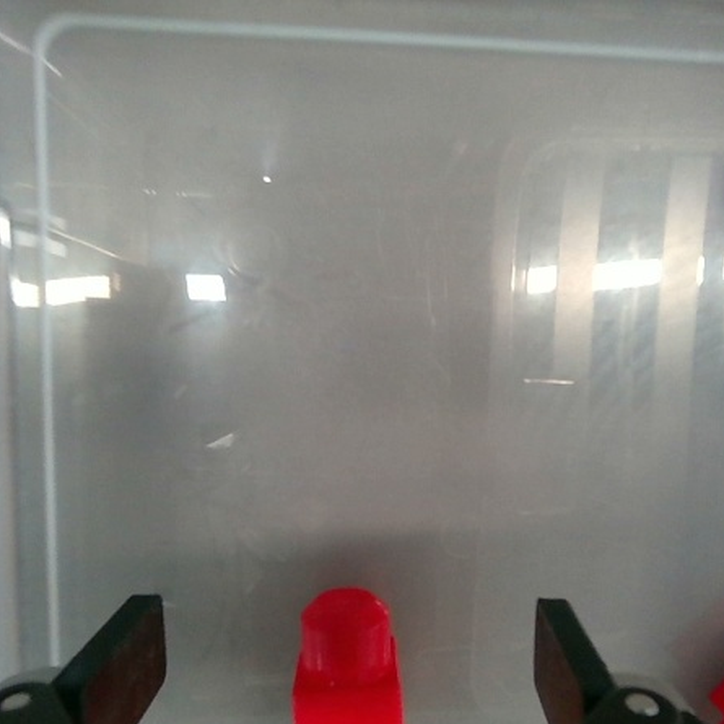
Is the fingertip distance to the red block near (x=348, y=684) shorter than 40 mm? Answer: Yes
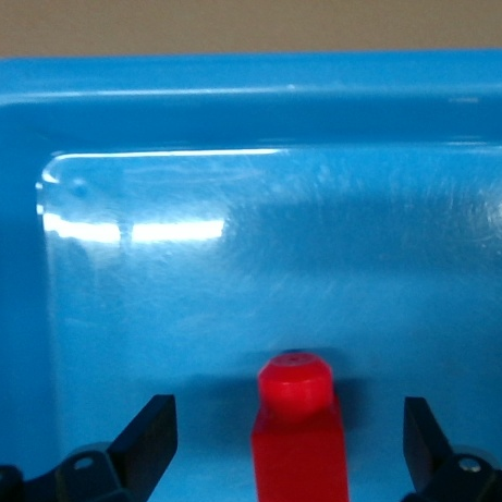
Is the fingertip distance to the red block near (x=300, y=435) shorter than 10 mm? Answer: No
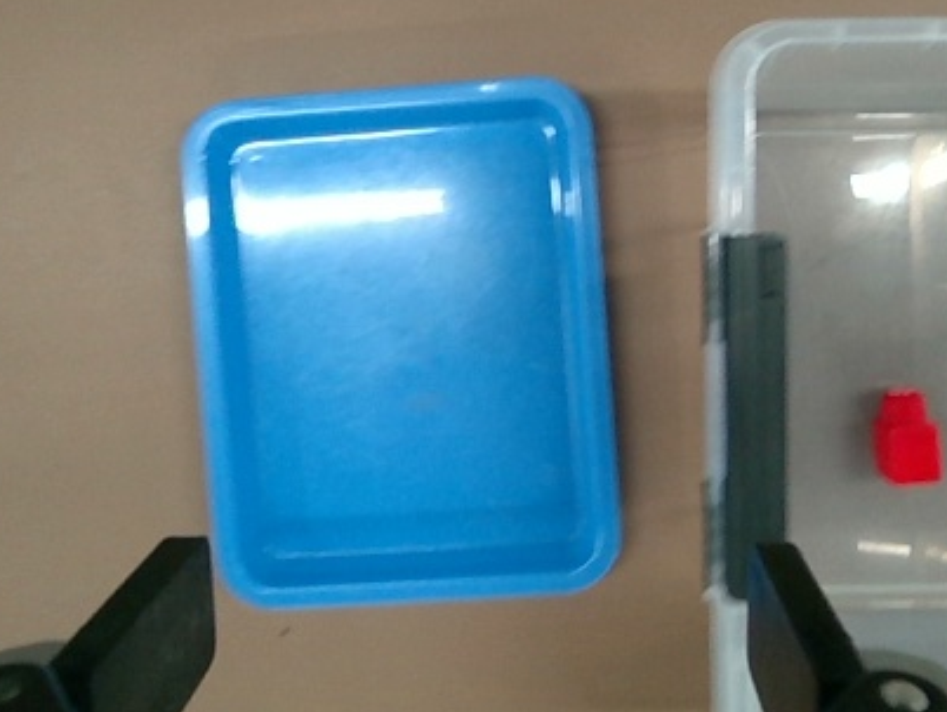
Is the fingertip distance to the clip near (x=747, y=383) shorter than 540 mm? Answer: Yes
